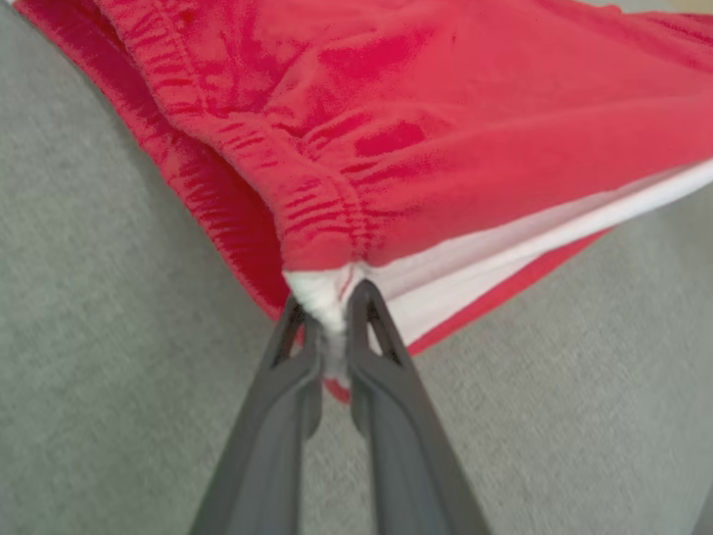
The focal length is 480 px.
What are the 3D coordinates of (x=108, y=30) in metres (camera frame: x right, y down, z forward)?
(-0.084, -0.080, 0.151)

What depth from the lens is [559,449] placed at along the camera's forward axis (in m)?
0.201

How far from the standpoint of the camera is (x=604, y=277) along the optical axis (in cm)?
24.6

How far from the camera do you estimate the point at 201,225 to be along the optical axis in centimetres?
14.5

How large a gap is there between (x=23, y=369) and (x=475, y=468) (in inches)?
5.66

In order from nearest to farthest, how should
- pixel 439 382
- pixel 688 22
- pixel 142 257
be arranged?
pixel 142 257 → pixel 439 382 → pixel 688 22

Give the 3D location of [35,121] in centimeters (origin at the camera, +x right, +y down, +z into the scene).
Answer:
(-9.8, -4.4, 13.7)

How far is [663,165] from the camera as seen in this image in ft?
0.587

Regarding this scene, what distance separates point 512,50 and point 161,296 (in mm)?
187

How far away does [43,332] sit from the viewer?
121 mm

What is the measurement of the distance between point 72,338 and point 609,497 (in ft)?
0.683

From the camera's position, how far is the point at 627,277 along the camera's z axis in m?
0.255

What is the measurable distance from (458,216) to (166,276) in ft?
0.284

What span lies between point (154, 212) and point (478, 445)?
5.34 inches

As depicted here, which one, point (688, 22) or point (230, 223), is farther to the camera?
point (688, 22)

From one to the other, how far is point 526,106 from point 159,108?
144mm

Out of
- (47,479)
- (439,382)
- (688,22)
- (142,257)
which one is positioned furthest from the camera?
(688,22)

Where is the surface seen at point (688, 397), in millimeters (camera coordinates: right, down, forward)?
(164, 64, 257)

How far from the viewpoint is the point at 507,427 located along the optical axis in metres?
0.189

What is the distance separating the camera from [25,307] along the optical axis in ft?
0.397

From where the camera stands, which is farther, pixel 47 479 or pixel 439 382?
pixel 439 382

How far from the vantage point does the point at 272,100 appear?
154 mm
